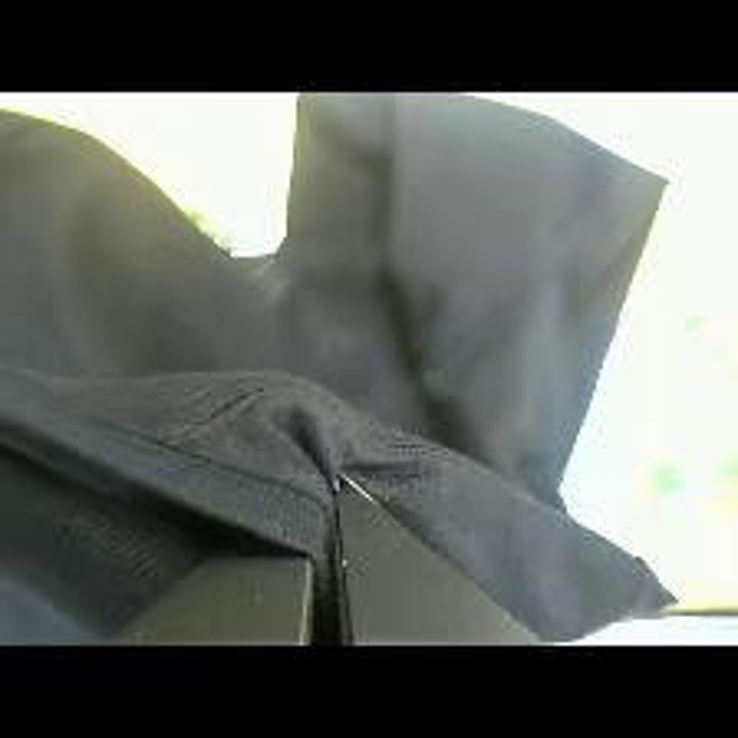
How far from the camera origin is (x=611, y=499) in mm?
357

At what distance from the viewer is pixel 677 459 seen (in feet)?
1.164

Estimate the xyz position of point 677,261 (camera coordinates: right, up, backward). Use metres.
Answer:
(0.160, 0.066, -0.340)

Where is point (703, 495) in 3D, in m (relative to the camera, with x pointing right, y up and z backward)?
(0.180, -0.041, -0.356)

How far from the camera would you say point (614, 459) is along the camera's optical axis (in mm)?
355

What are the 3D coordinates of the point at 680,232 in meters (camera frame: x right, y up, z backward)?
(0.161, 0.079, -0.337)

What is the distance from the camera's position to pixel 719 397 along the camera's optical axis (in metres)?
0.349

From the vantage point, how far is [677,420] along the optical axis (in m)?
0.352

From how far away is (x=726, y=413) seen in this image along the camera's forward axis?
35.1 centimetres

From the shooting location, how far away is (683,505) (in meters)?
0.357

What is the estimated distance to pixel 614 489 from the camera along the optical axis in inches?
14.02

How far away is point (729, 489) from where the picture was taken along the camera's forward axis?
35.5cm
